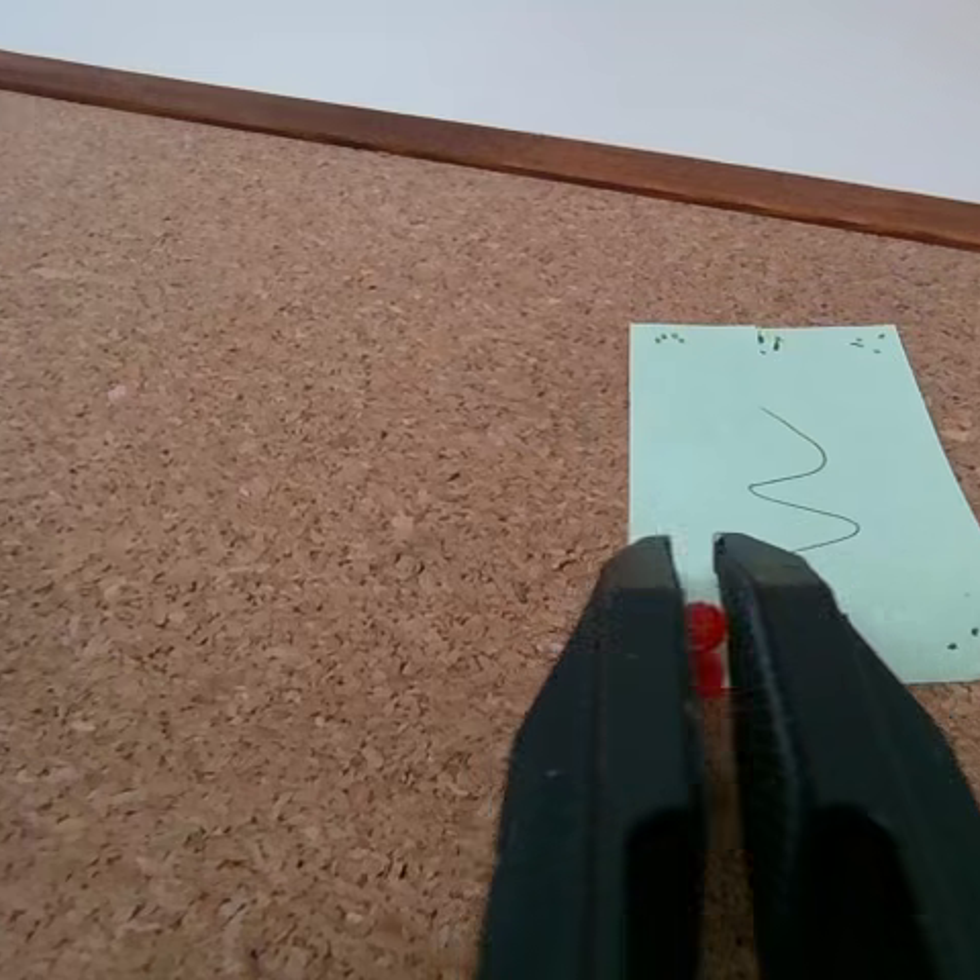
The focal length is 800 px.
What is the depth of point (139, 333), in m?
0.15
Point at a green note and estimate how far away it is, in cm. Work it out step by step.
Position in the image: (811, 491)
Endpoints: (627, 503), (966, 503)
Size in the image = 966 - 627 = 339 px
Real size ≈ 5.3 cm
Depth = focal length * real size / size in the image = 800 * 5.3 / 339 = 12.5 cm
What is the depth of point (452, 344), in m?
0.15
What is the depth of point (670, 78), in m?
0.26
